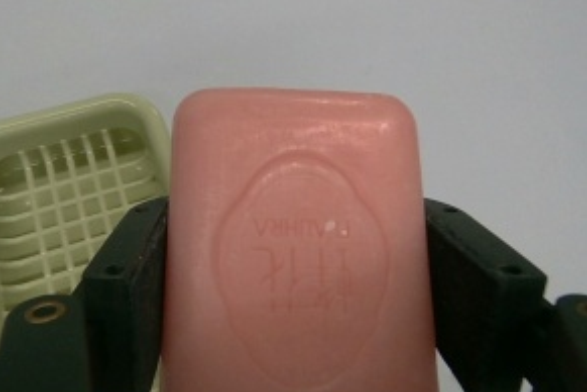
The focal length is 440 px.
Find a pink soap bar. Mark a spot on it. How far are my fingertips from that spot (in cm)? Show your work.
Where the fingertips would meet: at (281, 233), depth ≈ 11.4 cm
Pink soap bar: at (299, 346), depth ≈ 7.7 cm
Forward = object depth − fingertip depth = 7.7 − 11.4 = -3.7 cm
Right of the fingertips ≈ 0.0 cm
Down from the fingertips ≈ 1.7 cm
Distance = √(forward² + right² + down²) = √((-3.7)² + 0.0² + 1.7²) = 4.1 cm
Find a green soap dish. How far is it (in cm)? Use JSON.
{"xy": [55, 168], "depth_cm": 18.3}
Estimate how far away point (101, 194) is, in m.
0.18
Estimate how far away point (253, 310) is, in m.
0.08
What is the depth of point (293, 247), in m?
0.08
